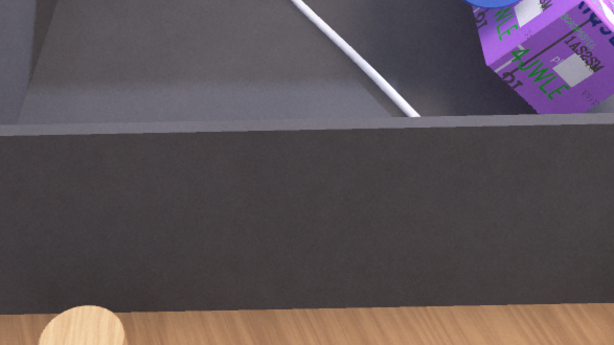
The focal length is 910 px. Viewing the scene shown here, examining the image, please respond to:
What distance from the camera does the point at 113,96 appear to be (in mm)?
567

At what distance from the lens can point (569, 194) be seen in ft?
1.300

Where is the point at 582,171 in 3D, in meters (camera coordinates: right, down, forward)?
(0.117, 0.000, 0.386)

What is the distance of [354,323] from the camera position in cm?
44.6

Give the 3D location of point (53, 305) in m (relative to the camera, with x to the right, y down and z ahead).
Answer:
(-0.124, 0.065, 0.449)

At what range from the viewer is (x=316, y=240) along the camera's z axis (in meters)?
0.416

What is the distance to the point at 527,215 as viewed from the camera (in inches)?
15.96

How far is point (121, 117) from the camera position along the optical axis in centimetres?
55.3

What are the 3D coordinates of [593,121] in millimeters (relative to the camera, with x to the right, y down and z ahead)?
(116, -21, 368)

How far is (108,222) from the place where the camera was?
1.332 ft

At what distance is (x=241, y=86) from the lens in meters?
0.572

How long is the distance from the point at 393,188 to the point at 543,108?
171mm

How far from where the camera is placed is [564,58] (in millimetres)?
499
